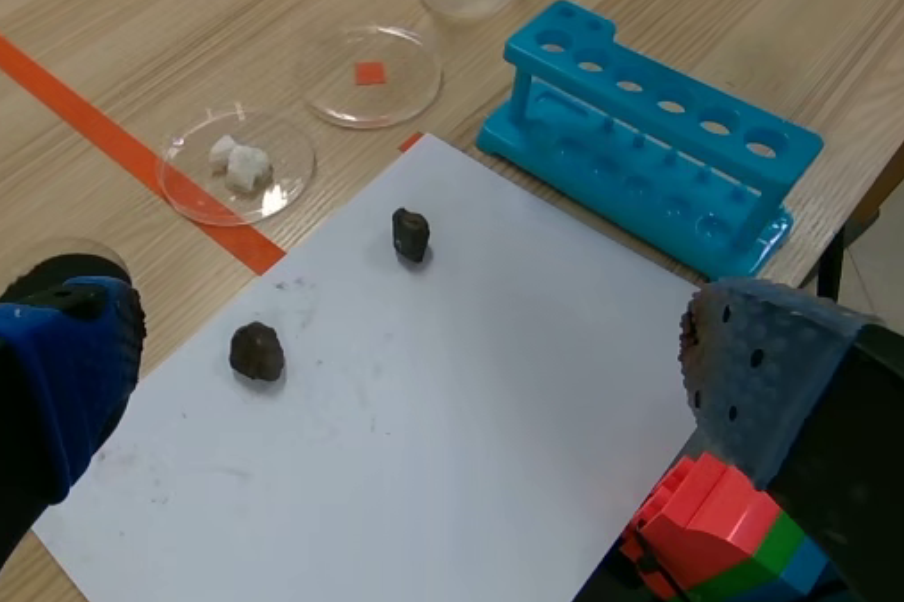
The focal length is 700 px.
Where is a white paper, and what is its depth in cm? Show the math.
Position in the image: (402, 483)
Opposite edges: (203, 328), (569, 601)
Apparent size = √((569 - 203)² + (601 - 328)²) = 457 px
Actual size ≈ 20.9 cm
Depth = focal length × actual size / apparent size = 700 × 20.9 / 457 = 32.0 cm
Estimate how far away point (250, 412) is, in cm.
32.9
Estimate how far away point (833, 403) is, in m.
0.081
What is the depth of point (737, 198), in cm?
36.1
